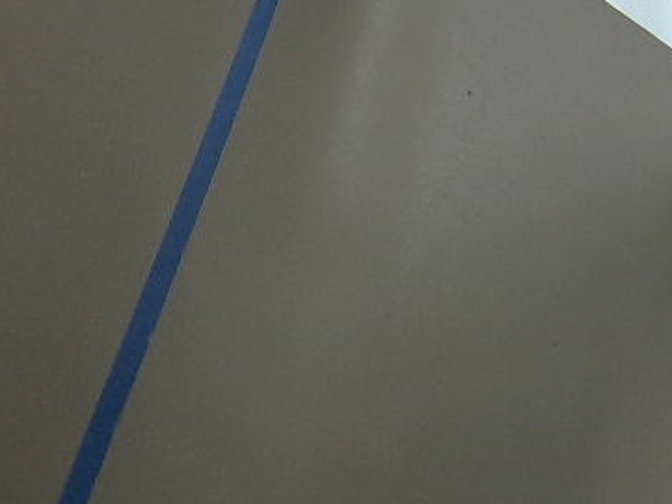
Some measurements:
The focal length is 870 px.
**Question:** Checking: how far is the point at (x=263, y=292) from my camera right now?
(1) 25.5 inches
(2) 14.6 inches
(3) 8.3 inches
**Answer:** (2) 14.6 inches

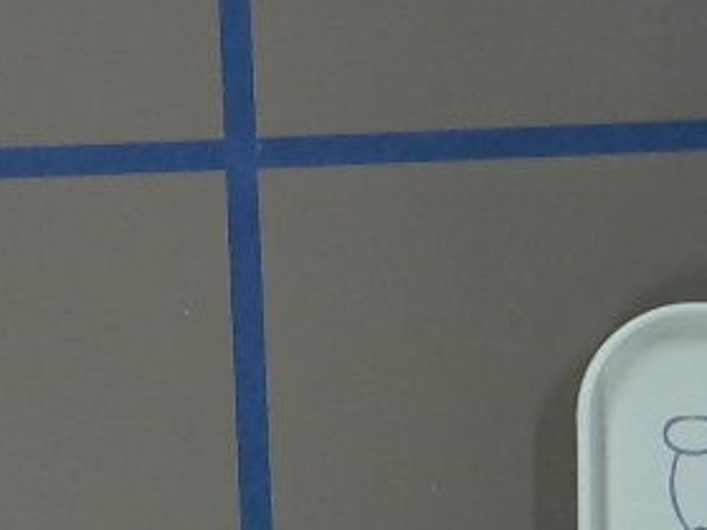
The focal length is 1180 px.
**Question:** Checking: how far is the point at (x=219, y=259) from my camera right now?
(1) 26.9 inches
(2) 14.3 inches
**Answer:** (2) 14.3 inches

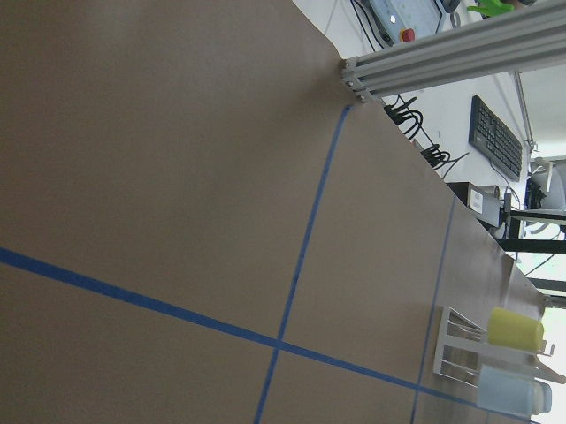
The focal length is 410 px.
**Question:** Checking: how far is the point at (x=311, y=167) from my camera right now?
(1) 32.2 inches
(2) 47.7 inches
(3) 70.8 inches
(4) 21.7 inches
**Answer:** (4) 21.7 inches

